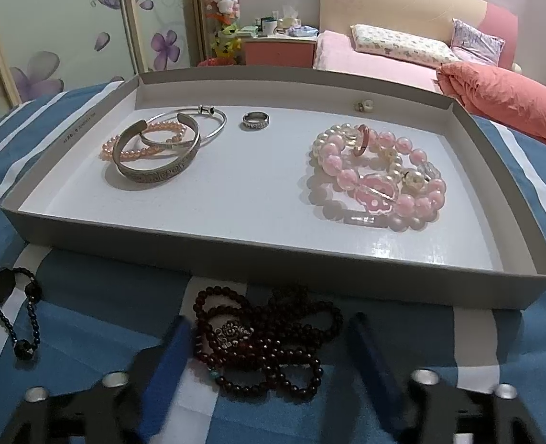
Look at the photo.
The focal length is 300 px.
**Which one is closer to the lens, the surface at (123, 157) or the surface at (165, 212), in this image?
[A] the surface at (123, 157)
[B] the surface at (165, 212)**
B

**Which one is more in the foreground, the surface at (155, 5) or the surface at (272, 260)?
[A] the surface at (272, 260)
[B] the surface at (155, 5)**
A

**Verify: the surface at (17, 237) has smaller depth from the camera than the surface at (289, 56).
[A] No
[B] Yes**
B

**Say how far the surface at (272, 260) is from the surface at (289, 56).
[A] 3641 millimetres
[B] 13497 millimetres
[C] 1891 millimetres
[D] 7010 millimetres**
C

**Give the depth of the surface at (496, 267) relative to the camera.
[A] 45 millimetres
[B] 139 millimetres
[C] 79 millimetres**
B

